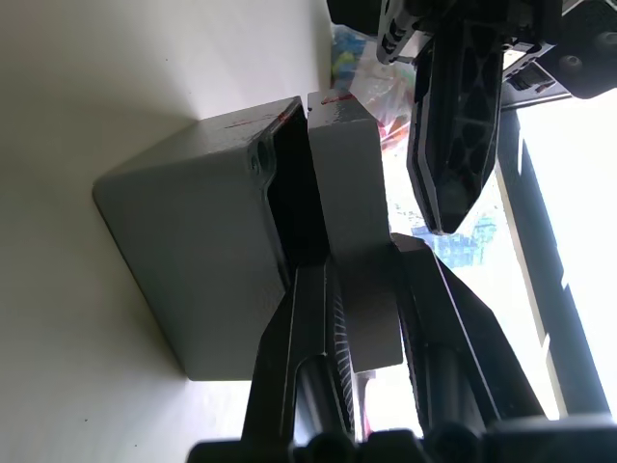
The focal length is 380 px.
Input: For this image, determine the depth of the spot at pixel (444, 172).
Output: Around 12.1 centimetres
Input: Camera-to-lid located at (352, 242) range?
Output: Around 9.0 centimetres
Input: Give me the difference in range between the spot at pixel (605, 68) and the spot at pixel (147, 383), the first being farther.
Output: Around 5.3 centimetres
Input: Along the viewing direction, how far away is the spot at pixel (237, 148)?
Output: Around 8.1 centimetres
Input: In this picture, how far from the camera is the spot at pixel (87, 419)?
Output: Around 8.7 centimetres
